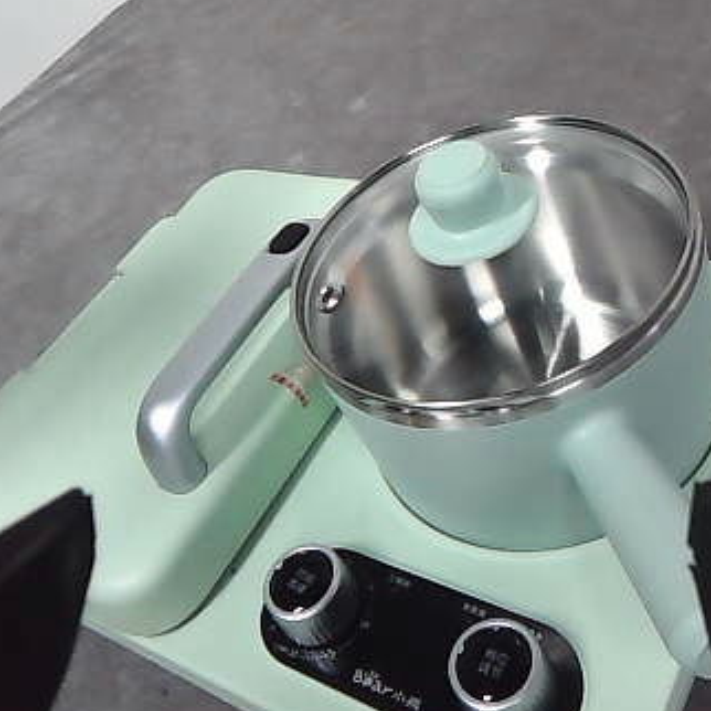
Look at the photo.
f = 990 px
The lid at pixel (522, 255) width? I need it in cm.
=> 10.1 cm
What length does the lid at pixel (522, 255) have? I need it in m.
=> 0.150 m
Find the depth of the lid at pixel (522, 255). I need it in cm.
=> 34.7 cm
